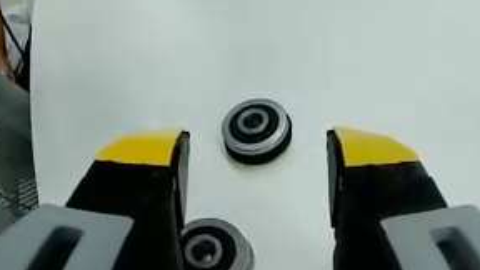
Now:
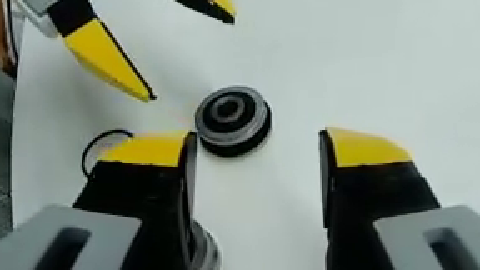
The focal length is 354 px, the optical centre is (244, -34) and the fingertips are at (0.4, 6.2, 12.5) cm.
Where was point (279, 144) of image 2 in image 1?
[301, 154]
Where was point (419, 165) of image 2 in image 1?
[425, 165]
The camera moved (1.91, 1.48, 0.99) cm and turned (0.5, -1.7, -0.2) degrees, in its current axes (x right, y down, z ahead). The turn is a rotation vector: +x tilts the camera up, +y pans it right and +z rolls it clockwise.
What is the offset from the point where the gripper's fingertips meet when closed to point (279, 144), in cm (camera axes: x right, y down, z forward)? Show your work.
Same point in image 1: (301, 154)
Lens distortion: too large to triangulate
Estimated depth ≈ 17.9 cm
Right of the camera ≈ 1.9 cm
Down from the camera ≈ 9.9 cm
Offset = (right, down, depth) - fingertips = (1.9, 9.9, 17.9) - (0.4, 6.2, 12.5) = (1.5, 3.7, 5.4) cm
Is that point where the fingertips would close? no
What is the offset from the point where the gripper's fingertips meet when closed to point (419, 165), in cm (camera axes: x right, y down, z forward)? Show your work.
Same point in image 1: (425, 165)
Lens distortion: too large to triangulate
Estimated depth ≈ 13.9 cm
Right of the camera ≈ 8.6 cm
Down from the camera ≈ 9.8 cm
Offset = (right, down, depth) - fingertips = (8.6, 9.8, 13.9) - (0.4, 6.2, 12.5) = (8.2, 3.6, 1.4) cm
Is that point where the fingertips would close? no
